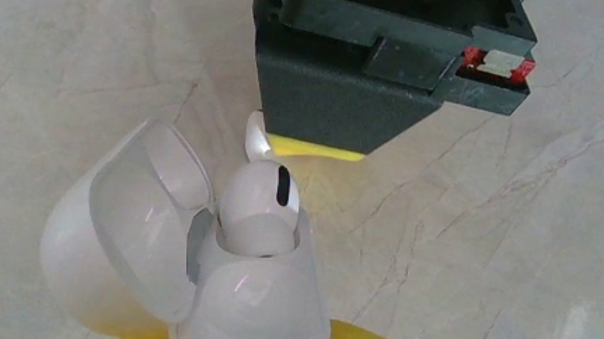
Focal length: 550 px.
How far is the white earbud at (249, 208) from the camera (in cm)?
9.1
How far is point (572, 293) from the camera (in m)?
0.203
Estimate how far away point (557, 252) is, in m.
0.210
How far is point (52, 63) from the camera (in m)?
0.240
